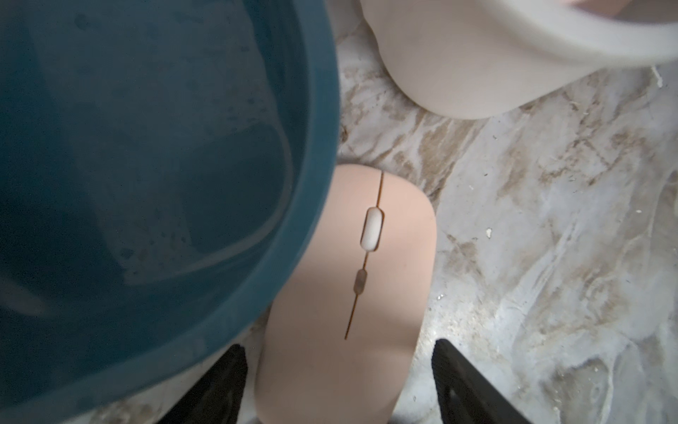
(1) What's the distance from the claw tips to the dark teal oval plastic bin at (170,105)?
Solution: 0.118 m.
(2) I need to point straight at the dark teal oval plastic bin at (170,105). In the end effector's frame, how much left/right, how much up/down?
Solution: 0.069 m to the left; 0.084 m up.
